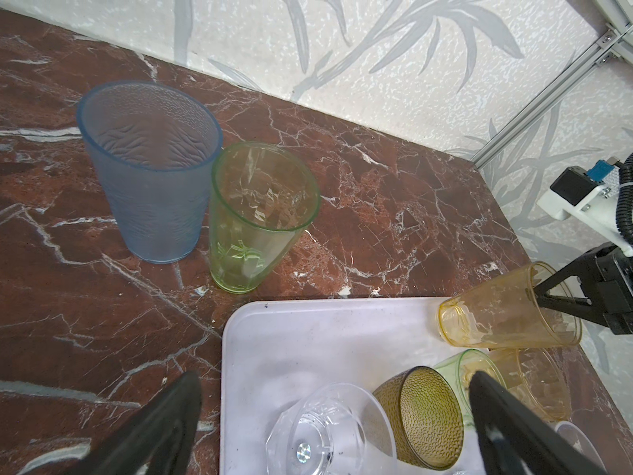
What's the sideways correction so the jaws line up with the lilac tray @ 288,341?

left 5.2 cm

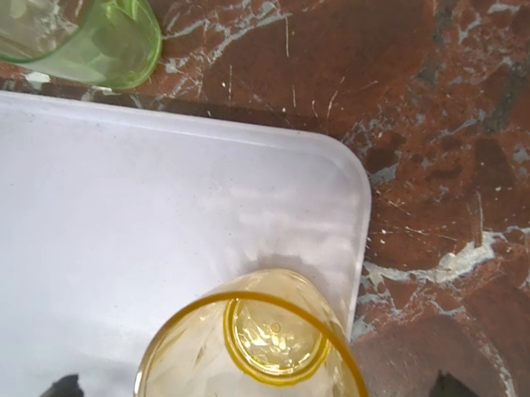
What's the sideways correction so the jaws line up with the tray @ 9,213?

left 17.2 cm

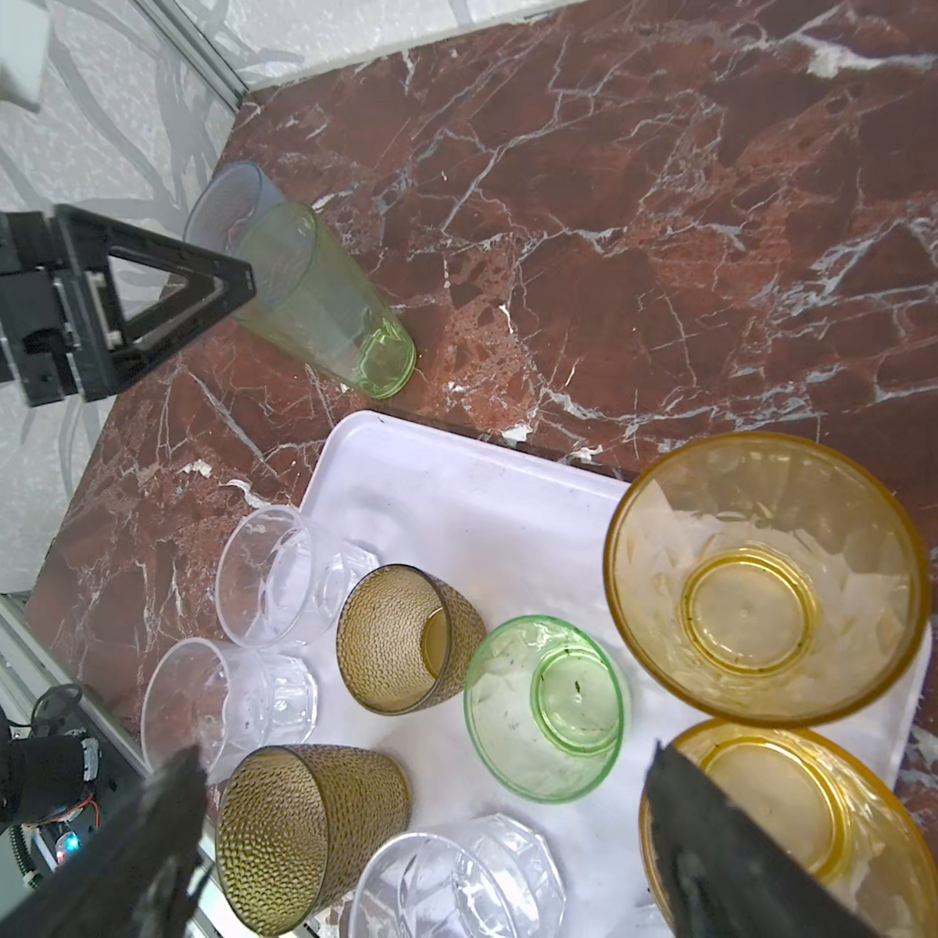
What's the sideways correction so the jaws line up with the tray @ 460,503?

right 2.5 cm

